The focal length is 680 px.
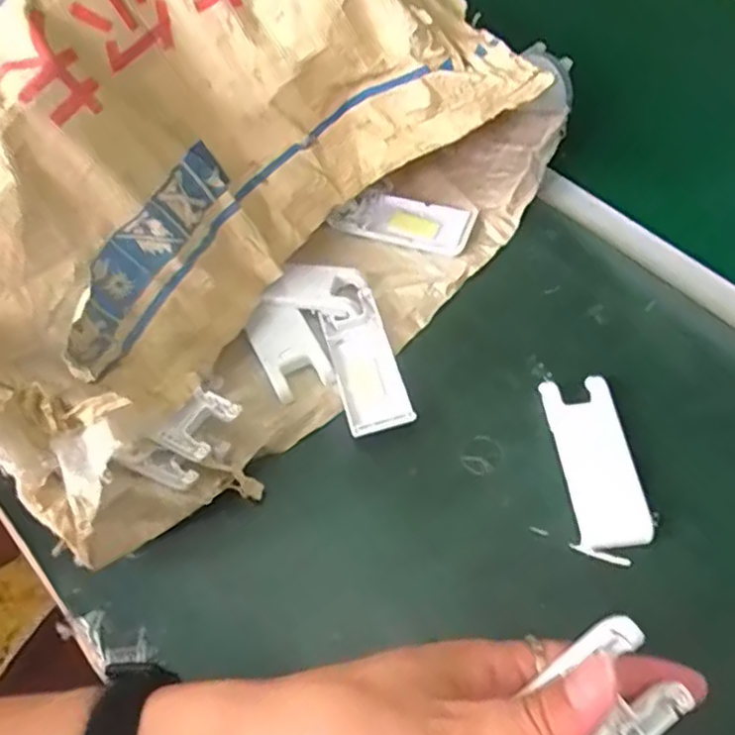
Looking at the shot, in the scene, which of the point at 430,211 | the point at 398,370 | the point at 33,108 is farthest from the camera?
the point at 430,211

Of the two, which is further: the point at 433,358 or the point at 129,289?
the point at 433,358

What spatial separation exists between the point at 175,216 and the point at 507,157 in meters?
0.245

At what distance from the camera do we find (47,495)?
1.140 feet

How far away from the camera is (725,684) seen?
13.43 inches

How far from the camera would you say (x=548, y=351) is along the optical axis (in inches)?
17.35

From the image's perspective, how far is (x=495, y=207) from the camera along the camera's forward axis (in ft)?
1.618

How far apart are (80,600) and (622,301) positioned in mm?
377

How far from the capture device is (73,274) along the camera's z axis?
1.243 feet

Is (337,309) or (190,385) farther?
(337,309)

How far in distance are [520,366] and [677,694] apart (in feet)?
0.737

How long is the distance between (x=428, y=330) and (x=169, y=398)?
6.77 inches

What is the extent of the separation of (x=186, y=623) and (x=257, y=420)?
0.121 metres

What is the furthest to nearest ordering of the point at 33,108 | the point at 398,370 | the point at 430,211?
the point at 430,211 → the point at 398,370 → the point at 33,108

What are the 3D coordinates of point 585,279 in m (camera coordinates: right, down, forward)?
(0.148, -0.060, 0.465)

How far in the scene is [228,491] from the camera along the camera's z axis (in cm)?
39.0

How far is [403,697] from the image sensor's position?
9.12 inches

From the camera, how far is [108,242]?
1.270ft

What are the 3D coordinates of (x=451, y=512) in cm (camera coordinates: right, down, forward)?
(4.8, 8.3, 38.9)

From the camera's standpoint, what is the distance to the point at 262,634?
1.161ft

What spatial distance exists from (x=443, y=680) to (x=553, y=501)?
0.169 meters

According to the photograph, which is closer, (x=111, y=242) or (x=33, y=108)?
(x=33, y=108)

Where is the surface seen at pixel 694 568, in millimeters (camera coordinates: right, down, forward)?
(176, 108, 369)
